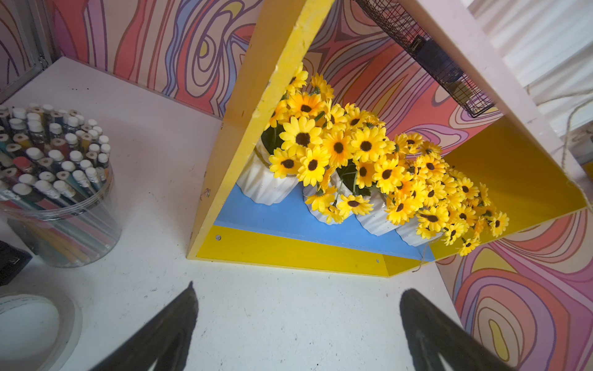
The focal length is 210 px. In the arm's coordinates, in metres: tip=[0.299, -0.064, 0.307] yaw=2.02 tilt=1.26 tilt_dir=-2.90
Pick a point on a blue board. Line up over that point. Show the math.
Blue board: at (285, 219)
Going straight down, the gripper lands at: (181, 353)
Gap right in the image ≈ 0.072 m
Gap up in the image ≈ 0.144 m
Image right, in the arm's axes = (cos(yaw), sin(yaw)) = (cos(2.02), sin(2.02)) = (-0.434, 0.901)
Image up, in the arm's axes = (-sin(yaw), cos(yaw)) = (-0.901, -0.434)
Move = gap right × image right + gap up × image up = 0.072 × (-0.434, 0.901) + 0.144 × (-0.901, -0.434) = (-0.161, 0.002) m
Target = tip + move = (0.299, -0.064) + (-0.161, 0.002) = (0.138, -0.062) m
Distance to move = √((-0.161)² + 0.002²) = 0.161 m
Lined up to begin with (within 0.02 m)? 0.161 ≥ 0.02, so no
